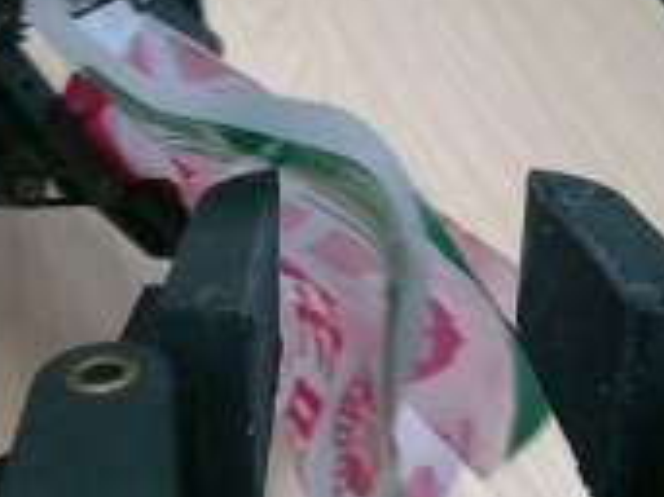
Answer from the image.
What's the distance from my viewpoint to the point at (x=436, y=36)?
a. 987 mm b. 476 mm c. 230 mm
b
What's the distance from my viewpoint to the point at (x=662, y=207)?
a. 306 mm b. 467 mm c. 201 mm
b
What's the distance from my viewpoint to the point at (x=114, y=215)?
a. 223 mm b. 456 mm
a
What's the distance from my viewpoint to the point at (x=223, y=106)?
a. 123 mm b. 60 mm c. 251 mm
a
What's the distance from my viewpoint to the point at (x=623, y=168)?
a. 474 mm b. 274 mm
a
